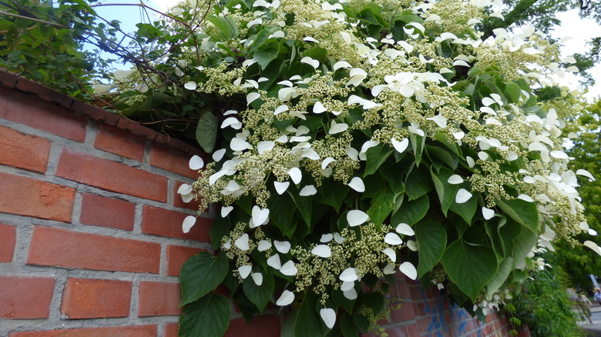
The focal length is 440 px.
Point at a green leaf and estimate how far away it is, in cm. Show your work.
Location: (469, 266)
Edge pixels: (450, 245), (485, 285)
Size in pixels = sqrt((485 - 450)^2 + (285 - 245)^2) = 53 px
Actual size ≈ 10.1 cm
Depth = focal length * actual size / size in pixels = 440 * 10.1 / 53 = 83.8 cm
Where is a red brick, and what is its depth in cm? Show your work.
Location: (92, 251)
Edge pixels: (31, 245), (159, 258)
Size in pixels = sqrt((159 - 31)^2 + (258 - 245)^2) = 129 px
Actual size ≈ 22.7 cm
Depth = focal length * actual size / size in pixels = 440 * 22.7 / 129 = 77.4 cm
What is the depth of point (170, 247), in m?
0.925
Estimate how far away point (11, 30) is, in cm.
78.4
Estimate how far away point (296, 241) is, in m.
0.917
